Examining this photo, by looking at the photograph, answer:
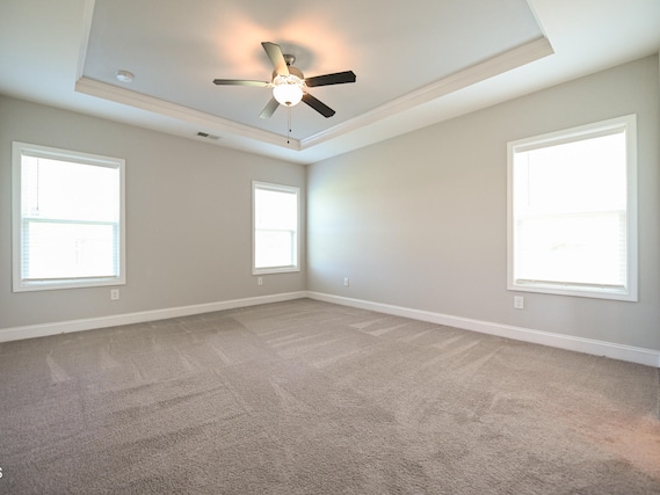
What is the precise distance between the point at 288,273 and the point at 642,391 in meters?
4.82

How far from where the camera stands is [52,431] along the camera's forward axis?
5.81 feet

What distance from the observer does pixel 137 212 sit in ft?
13.8

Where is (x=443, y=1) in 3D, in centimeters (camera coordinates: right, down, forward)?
(82, -177, 223)

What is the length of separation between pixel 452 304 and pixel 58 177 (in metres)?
4.99

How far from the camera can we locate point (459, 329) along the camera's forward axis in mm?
3735

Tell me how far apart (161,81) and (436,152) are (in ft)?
10.8

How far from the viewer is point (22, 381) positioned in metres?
2.39

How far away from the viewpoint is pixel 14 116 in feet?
11.2

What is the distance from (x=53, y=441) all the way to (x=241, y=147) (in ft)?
14.1

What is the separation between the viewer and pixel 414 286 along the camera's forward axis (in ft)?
14.2

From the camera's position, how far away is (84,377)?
2.49 metres

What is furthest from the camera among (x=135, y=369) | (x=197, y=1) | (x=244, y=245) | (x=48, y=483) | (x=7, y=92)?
(x=244, y=245)

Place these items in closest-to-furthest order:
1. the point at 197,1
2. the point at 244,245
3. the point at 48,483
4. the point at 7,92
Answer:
the point at 48,483, the point at 197,1, the point at 7,92, the point at 244,245

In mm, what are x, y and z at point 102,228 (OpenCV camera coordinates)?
(-2884, -237, 4010)

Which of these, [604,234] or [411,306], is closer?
[604,234]

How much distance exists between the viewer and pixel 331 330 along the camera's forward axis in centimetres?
376

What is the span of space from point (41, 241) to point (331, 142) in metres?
3.85

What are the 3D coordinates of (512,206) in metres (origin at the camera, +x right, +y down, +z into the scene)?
(1.98, -0.44, 3.36)

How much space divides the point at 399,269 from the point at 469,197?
1386 mm

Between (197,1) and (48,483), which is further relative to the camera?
(197,1)

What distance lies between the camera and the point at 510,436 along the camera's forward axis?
1694mm

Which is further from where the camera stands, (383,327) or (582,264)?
(383,327)
